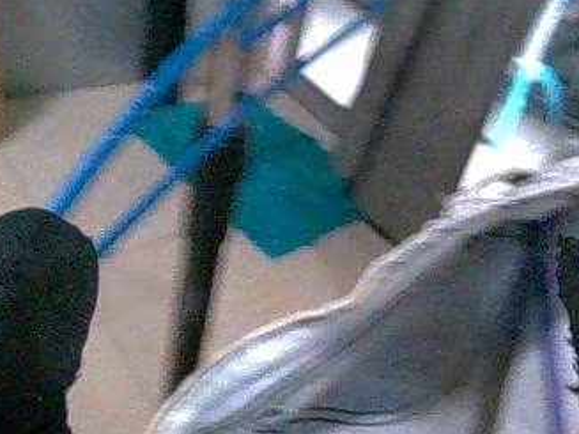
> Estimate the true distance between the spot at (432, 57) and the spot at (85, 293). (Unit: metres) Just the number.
1.04
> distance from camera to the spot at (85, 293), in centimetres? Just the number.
10
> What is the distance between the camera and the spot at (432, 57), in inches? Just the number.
42
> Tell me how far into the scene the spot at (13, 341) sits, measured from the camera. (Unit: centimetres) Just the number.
7
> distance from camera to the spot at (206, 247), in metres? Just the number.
0.36
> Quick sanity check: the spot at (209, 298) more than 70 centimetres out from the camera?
no
